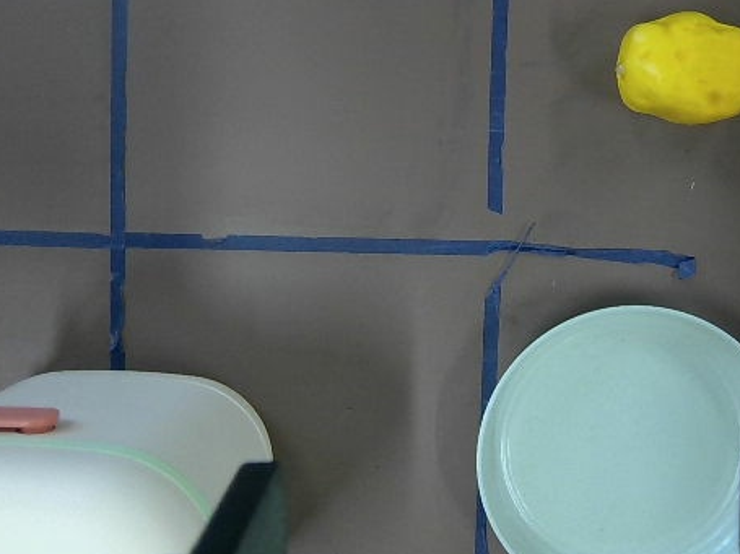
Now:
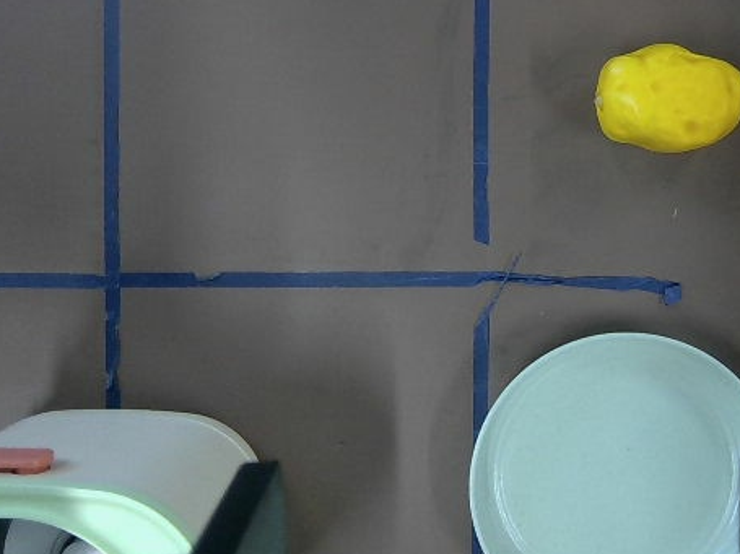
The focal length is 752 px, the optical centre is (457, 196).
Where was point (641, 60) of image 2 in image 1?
[666, 28]
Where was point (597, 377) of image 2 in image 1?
[608, 350]
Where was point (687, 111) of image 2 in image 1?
[711, 81]
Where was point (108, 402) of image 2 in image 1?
[112, 363]
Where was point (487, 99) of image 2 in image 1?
[504, 65]
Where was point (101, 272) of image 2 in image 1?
[106, 231]
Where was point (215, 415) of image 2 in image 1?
[221, 378]
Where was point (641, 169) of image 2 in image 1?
[659, 141]
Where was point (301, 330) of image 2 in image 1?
[310, 295]
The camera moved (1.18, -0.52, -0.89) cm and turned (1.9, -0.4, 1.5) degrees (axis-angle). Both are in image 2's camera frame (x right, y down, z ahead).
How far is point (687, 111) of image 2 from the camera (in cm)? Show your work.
Match in image 1: (711, 81)
Lens distortion: small
With the camera's turn undone = (711, 81) rotated by (-1.9, 0.4, -1.5) degrees = (713, 100)
Shift in x = 713 - 687 = 26 px
Pixels from centre = 713 - 457 = 256 px
Depth = (focal length · move right - pixels from centre · move ahead) / shift = (752 · 1.18 - 256 · (-0.89)) / 26 = (887.36 - (-227.84)) / 26 = 1115.2 / 26 = 42.9 cm
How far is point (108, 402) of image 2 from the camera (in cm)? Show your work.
Match in image 1: (112, 363)
Lens distortion: small
With the camera's turn undone = (112, 363) rotated by (-1.9, 0.4, -1.5) degrees = (120, 398)
Shift in x = 120 - 108 = 12 px
Pixels from centre = 120 - 457 = -337 px
Depth = (focal length · move right - pixels from centre · move ahead) / shift = (752 · 1.18 - (-337) · (-0.89)) / 12 = (887.36 - 299.93) / 12 = 587.43 / 12 = 49.0 cm
